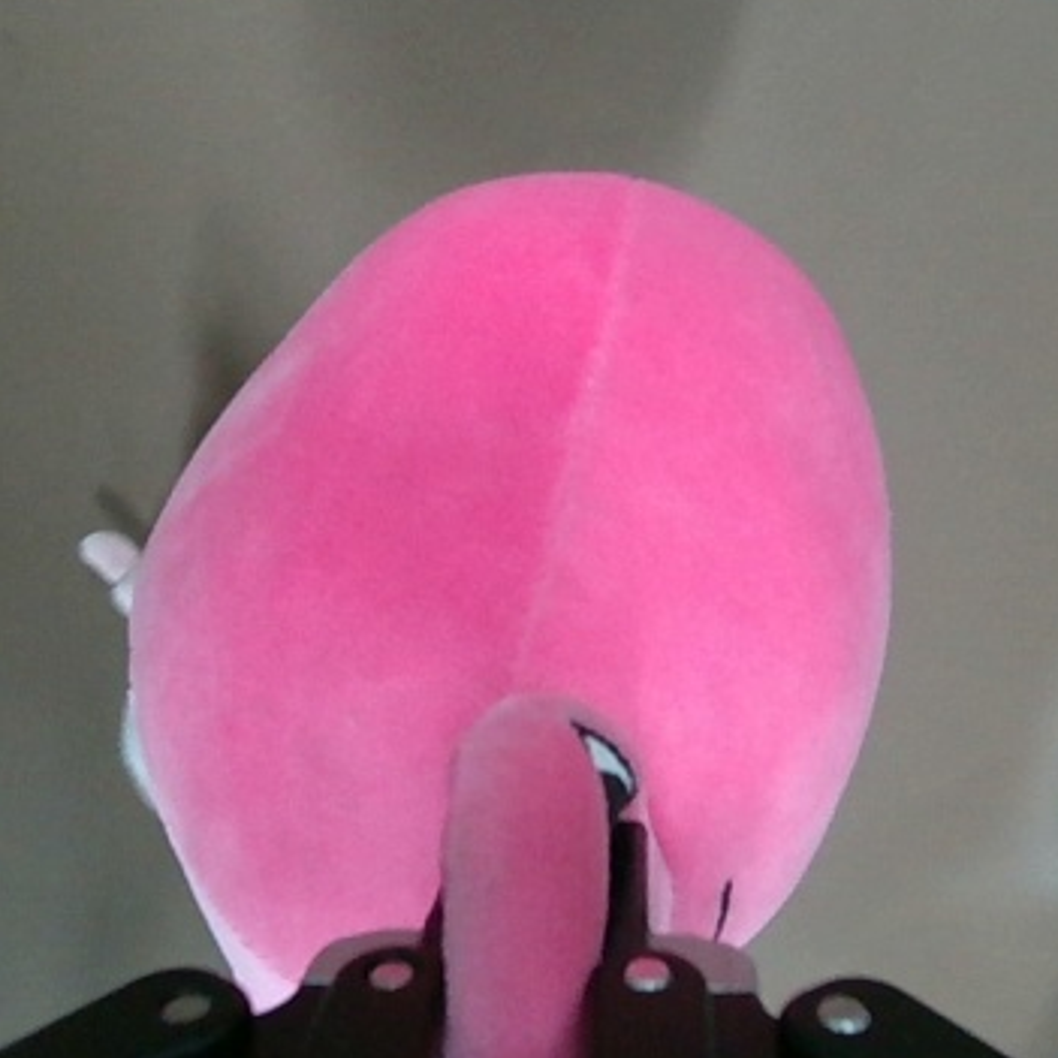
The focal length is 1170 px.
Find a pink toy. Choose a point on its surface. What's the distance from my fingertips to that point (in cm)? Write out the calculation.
Where the fingertips would meet: at (553, 939), depth: about 16.4 cm
Pink toy: at (553, 477), depth: about 17.6 cm
Forward = object depth - fingertip depth = 17.6 - 16.4 = 1.2 cm
Right of the fingertips: about -0.1 cm
Down from the fingertips: about -6.5 cm
Distance = sqrt(forward^2 + right^2 + down^2) = sqrt(1.2^2 + (-0.1)^2 + (-6.5)^2) = 6.6 cm
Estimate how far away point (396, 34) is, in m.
0.437
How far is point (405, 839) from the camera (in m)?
0.160
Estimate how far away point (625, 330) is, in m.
0.190
